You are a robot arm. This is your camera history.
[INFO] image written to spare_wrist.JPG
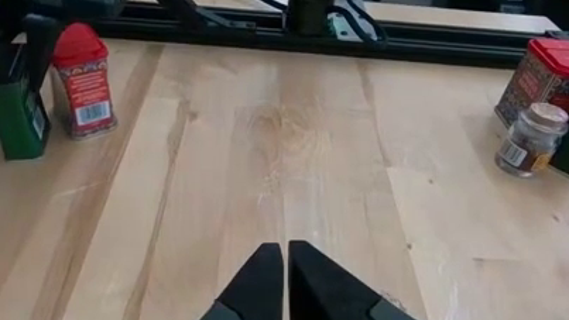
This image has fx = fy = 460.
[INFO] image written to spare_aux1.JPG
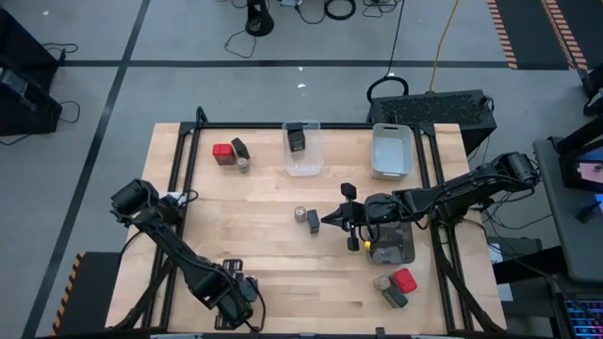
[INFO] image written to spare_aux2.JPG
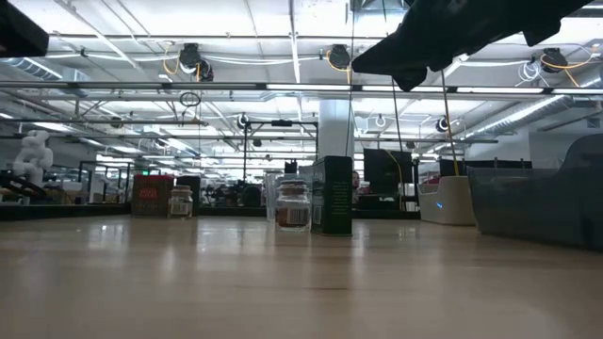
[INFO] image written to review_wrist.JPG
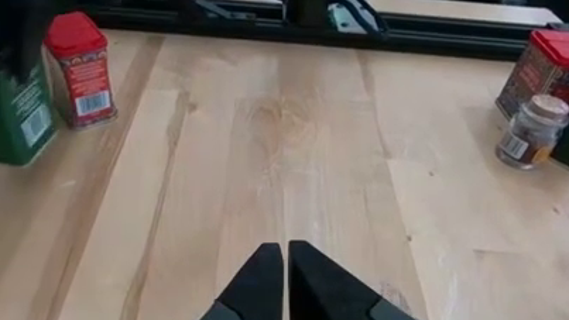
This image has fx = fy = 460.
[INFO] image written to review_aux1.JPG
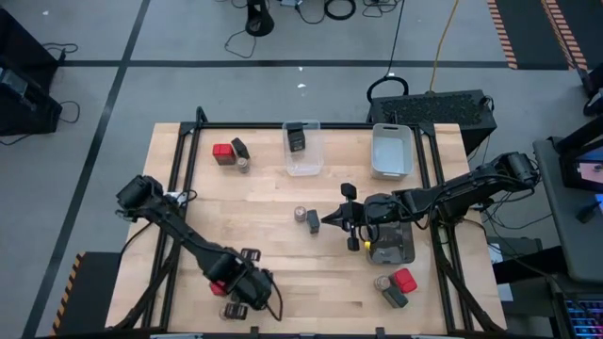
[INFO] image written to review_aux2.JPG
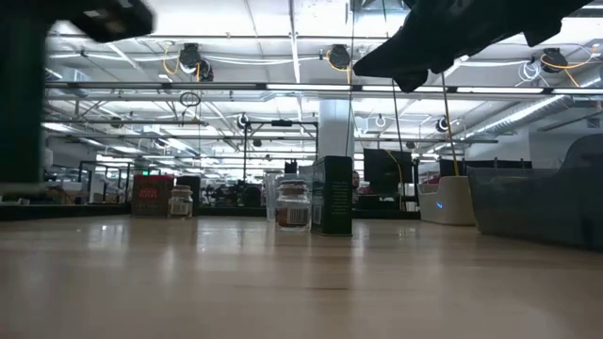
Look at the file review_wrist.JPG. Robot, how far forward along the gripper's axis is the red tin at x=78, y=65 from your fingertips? ~29.0 cm
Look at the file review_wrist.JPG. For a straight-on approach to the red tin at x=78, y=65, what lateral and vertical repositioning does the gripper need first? 14.2 cm to the left; 1.4 cm up
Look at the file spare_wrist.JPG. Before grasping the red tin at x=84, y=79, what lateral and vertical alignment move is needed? 13.9 cm to the left; 0.2 cm up
